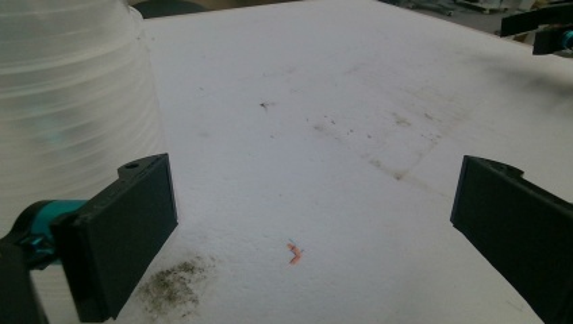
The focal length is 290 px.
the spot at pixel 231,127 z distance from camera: 20.9 cm
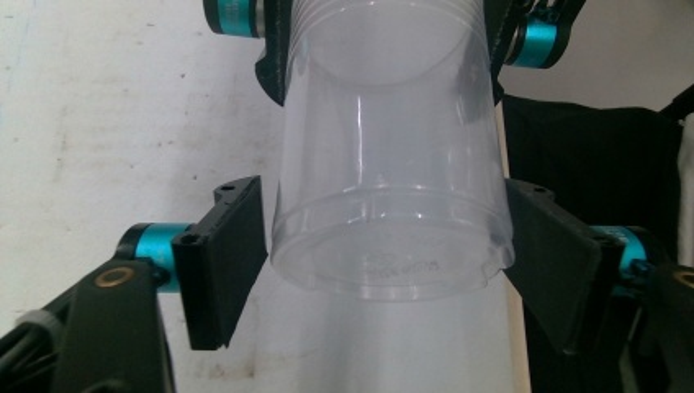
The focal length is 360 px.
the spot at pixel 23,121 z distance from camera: 20.9 cm
